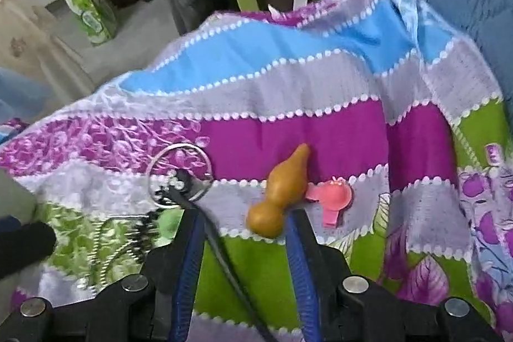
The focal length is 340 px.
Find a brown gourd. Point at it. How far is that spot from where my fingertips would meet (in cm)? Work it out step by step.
Where the fingertips would meet: at (243, 225), depth ≈ 12.9 cm
Brown gourd: at (288, 181), depth ≈ 24.5 cm
Forward = object depth - fingertip depth = 24.5 - 12.9 = 11.6 cm
Right of the fingertips ≈ 3.3 cm
Down from the fingertips ≈ 0.0 cm
Distance = √(forward² + right² + down²) = √(11.6² + 3.3² + 0.0²) = 12.1 cm
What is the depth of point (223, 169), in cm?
29.1
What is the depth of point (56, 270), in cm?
24.8
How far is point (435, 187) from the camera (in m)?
0.200
